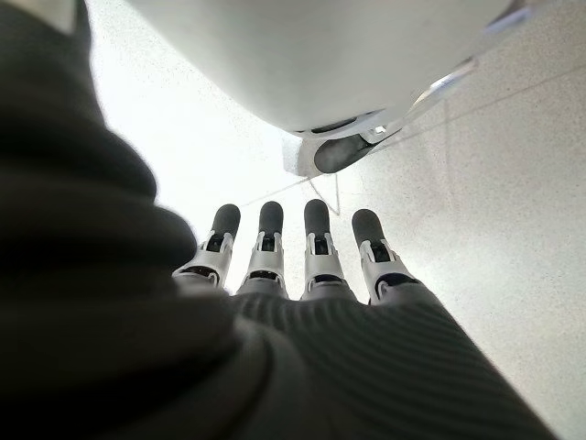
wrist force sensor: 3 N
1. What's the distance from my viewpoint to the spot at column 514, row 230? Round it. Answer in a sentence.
The camera is separated from the spot at column 514, row 230 by 0.48 meters.
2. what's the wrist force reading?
3 N
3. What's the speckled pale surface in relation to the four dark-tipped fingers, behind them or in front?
behind the fingers
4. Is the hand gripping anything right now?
no, nothing gripped
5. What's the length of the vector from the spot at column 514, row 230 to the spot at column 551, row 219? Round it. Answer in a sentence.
Between the spot at column 514, row 230 and the spot at column 551, row 219, the distance is 0.06 meters.
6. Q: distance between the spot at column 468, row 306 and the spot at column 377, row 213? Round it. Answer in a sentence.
The spot at column 468, row 306 and the spot at column 377, row 213 are 0.25 meters apart.
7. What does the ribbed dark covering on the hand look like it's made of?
It looks like a rubbery, flexible material.
